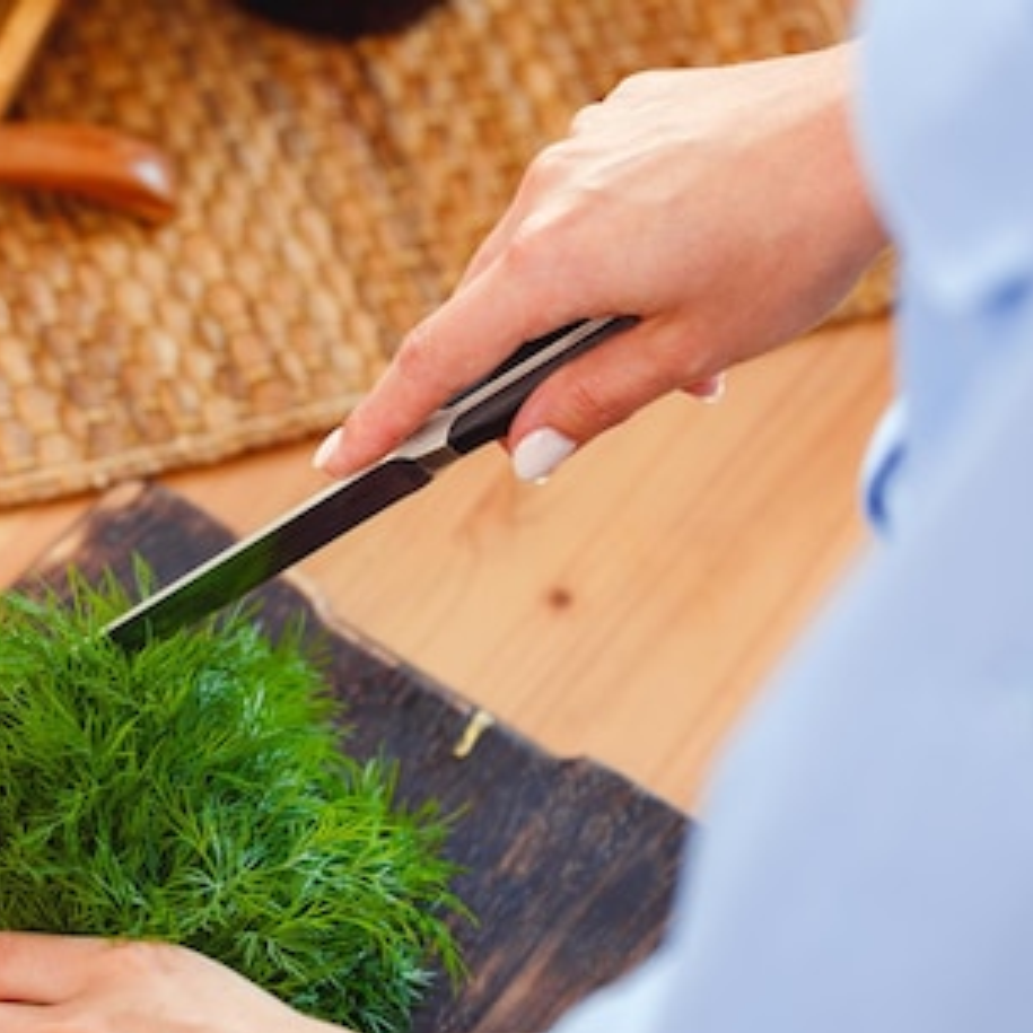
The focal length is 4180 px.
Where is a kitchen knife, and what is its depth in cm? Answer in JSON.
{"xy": [364, 492], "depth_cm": 124.7}
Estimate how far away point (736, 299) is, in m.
1.229
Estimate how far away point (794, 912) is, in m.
0.937
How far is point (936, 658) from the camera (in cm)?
91.7
